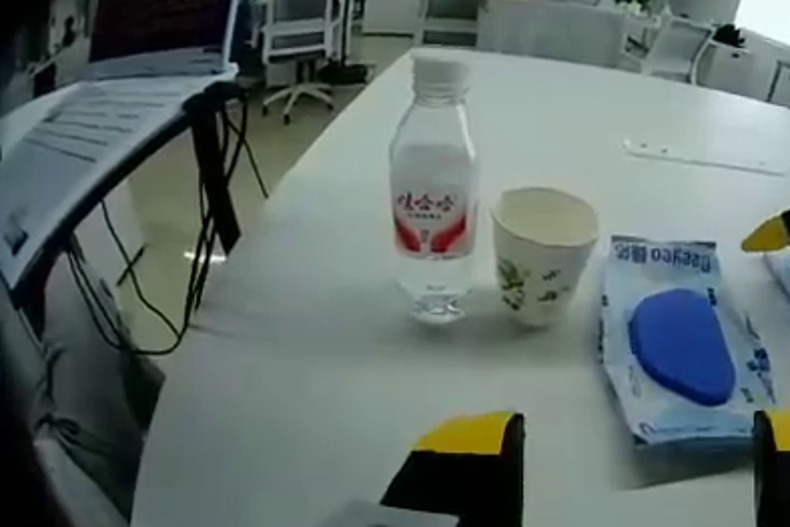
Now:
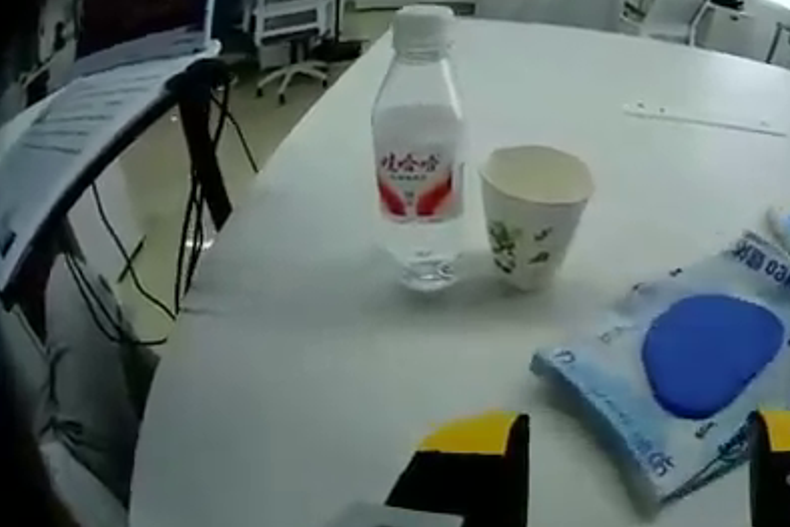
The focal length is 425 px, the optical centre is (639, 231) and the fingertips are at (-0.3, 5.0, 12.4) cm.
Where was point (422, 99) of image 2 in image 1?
[438, 140]
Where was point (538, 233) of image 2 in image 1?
[546, 273]
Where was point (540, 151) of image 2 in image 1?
[549, 194]
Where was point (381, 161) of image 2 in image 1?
[398, 199]
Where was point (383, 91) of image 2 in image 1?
[401, 131]
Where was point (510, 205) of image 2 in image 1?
[520, 245]
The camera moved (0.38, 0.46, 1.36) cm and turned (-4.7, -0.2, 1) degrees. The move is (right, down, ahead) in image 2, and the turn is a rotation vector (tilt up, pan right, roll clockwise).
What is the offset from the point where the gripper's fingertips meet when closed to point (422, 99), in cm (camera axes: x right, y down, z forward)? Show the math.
In image 1: (438, 140)
Lens distortion: too large to triangulate
Estimated depth: about 18.7 cm
Right of the camera: about -11.0 cm
Down from the camera: about -6.7 cm
From the fingertips = (right, down, depth) - fingertips = (-11.0, -6.7, 18.7) - (-0.3, 5.0, 12.4) = (-10.7, -11.7, 6.3) cm
Between the fingers? no
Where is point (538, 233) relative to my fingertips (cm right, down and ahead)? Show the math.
In image 1: (546, 273)
Lens distortion: too large to triangulate
Estimated depth: about 24.7 cm
Right of the camera = (x - centre x) * depth / focal length = (538 - 639) * 24.7 / 425 = -5.9 cm
Down from the camera = (y - centre y) * depth / focal length = (233 - 231) * 24.7 / 425 = 0.1 cm
From the fingertips = (right, down, depth) - fingertips = (-5.9, 0.1, 24.7) - (-0.3, 5.0, 12.4) = (-5.6, -4.9, 12.3) cm
Between the fingers? no
